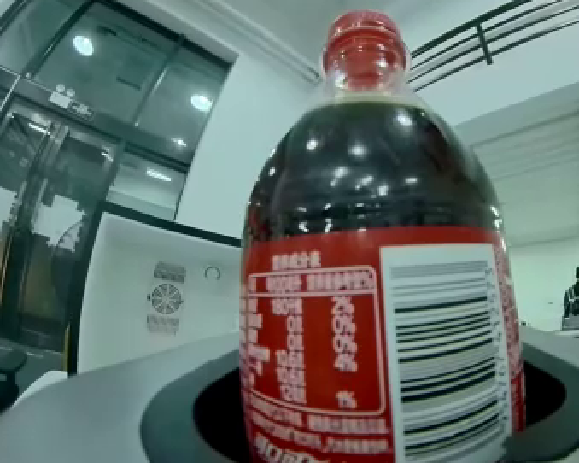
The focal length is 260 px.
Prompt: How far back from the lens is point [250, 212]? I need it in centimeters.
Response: 9.3

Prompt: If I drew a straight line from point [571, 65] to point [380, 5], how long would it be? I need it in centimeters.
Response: 341.1

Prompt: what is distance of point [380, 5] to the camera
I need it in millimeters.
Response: 3058

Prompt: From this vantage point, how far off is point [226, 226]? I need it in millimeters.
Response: 3674

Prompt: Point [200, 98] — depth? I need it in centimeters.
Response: 383.5

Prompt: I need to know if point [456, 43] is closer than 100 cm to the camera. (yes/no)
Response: no

